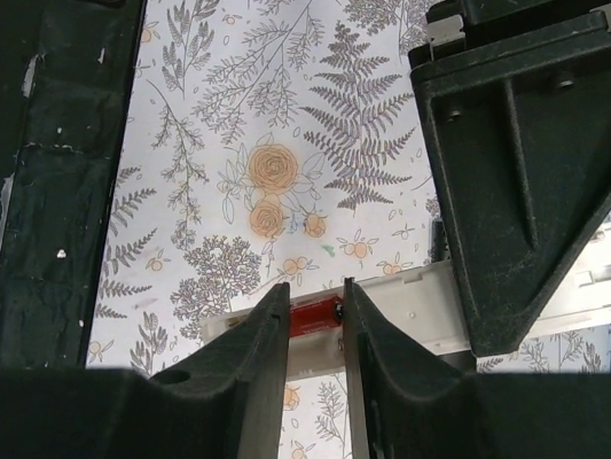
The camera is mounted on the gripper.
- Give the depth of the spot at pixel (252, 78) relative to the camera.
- 14.2 in
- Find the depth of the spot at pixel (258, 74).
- 14.2 in
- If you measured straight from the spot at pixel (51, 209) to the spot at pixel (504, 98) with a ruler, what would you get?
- 12.5 in
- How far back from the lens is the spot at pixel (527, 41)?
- 4.5 in
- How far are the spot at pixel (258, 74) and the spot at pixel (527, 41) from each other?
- 10.9 in
